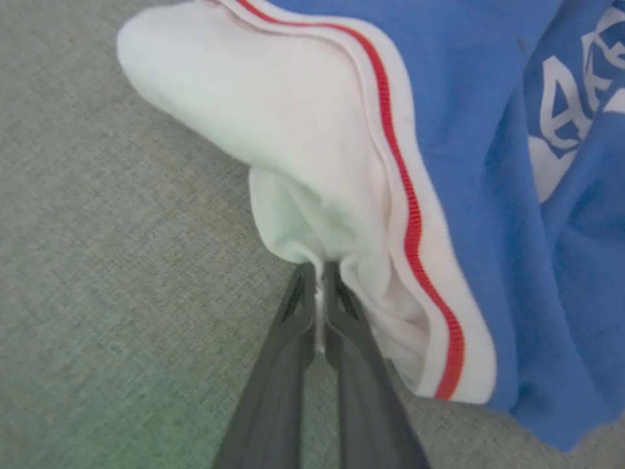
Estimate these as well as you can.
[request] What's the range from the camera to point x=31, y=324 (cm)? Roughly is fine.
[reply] 9 centimetres
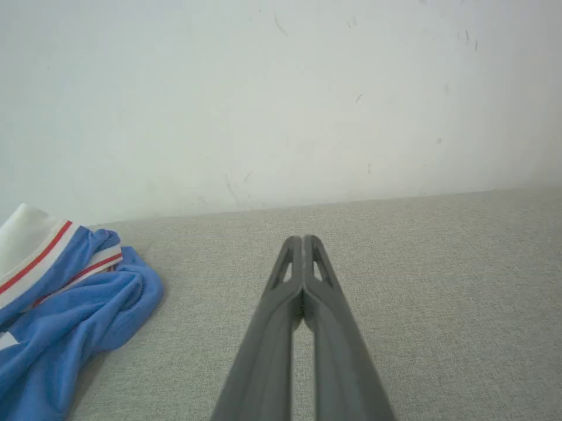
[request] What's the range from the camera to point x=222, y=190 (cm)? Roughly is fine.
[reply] 55 centimetres
